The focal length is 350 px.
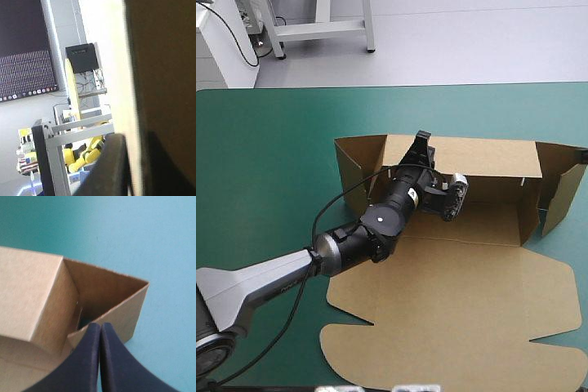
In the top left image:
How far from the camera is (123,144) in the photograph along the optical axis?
0.107 meters

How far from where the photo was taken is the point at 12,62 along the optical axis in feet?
13.764

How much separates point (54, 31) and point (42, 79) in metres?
0.606

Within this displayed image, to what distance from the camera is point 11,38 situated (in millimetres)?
4144

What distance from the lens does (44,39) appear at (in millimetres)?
4200

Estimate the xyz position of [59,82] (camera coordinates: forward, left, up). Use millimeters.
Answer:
(4326, 475, 188)

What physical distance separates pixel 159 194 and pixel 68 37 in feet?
13.892

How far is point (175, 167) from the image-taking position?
0.302 ft

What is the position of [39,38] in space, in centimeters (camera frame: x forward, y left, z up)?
(418.9, 69.7, 72.0)

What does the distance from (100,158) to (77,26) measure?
4221mm

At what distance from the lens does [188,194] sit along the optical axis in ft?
0.260

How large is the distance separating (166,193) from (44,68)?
13.947ft

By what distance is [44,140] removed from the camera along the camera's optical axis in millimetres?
1363

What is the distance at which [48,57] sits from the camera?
13.933ft

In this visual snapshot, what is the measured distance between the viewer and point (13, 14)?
13.462 feet

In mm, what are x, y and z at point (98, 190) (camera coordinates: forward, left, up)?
(84, 0, -21)
